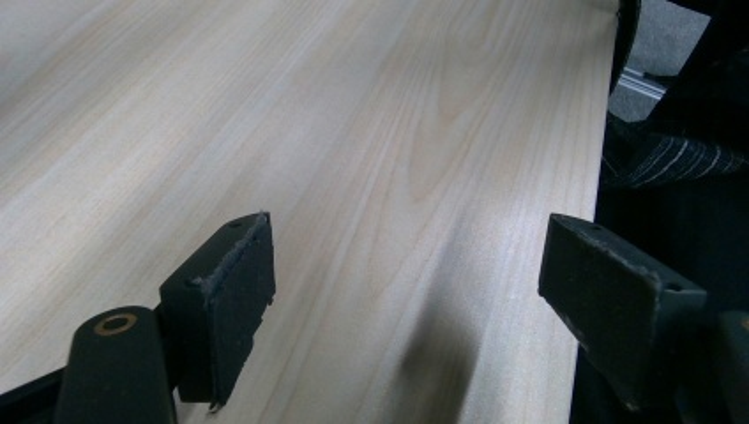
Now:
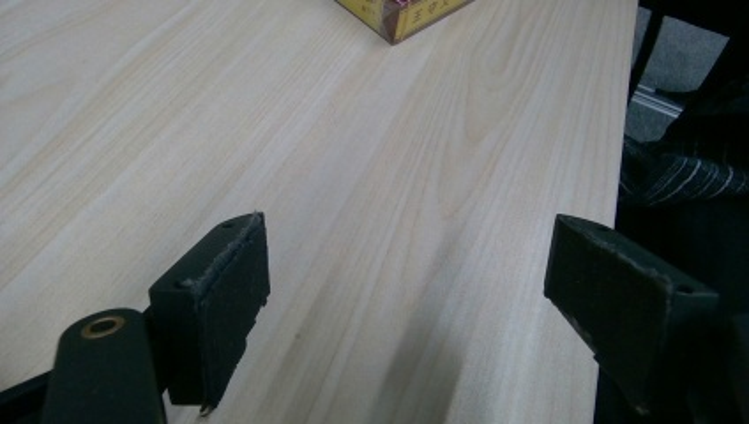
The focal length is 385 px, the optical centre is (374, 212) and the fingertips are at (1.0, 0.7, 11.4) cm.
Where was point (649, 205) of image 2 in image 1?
[633, 187]
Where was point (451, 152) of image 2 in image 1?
[424, 130]
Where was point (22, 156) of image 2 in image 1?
out of view
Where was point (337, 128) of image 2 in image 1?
[302, 106]
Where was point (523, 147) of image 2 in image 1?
[501, 125]
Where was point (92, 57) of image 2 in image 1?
[32, 30]
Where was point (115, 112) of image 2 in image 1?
[57, 90]
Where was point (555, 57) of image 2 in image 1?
[536, 30]
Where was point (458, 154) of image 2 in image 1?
[431, 132]
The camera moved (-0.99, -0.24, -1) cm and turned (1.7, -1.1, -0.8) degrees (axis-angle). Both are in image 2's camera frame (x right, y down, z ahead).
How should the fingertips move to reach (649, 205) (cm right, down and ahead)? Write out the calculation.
Same point in image 1: (633, 187)
Lens distortion: small
Without the rotation = (633, 187) rotated by (-1.7, 1.1, 0.8) degrees = (644, 202)
Parallax in x = 644 − 649 = -5 px, too small to triangulate
Depth by eye ≈ 22.3 cm
Right of the camera ≈ 16.1 cm
Down from the camera ≈ -0.4 cm
Offset = (right, down, depth) − fingertips = (16.1, -0.4, 22.3) − (1.0, 0.7, 11.4) = (15.1, -1.1, 10.9) cm
Would the fingertips close on that exact spot? no
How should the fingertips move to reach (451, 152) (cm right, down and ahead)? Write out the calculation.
Same point in image 1: (424, 130)
Lens distortion: small
Without the rotation = (424, 130) rotated by (-1.7, 1.1, 0.8) degrees = (432, 142)
Parallax in x = 432 − 451 = -19 px
Pixels from centre = 432 − 374 = 58 px
Depth = (focal length × move right − pixels from centre × move ahead) / parallax = (385 × (-0.99) − 58 × (-1)) / (-19) = (-381.15 − (-58)) / (-19) = -323.15 / (-19) = 17.0 cm
Right of the camera = (x − centre x) × depth / focal length = (451 − 374) × 17.0 / 385 = 3.4 cm
Down from the camera = (y − centre y) × depth / focal length = (152 − 212) × 17.0 / 385 = -2.6 cm
Offset = (right, down, depth) − fingertips = (3.4, -2.6, 17.0) − (1.0, 0.7, 11.4) = (2.4, -3.3, 5.6) cm
Would the fingertips close on that exact spot? no
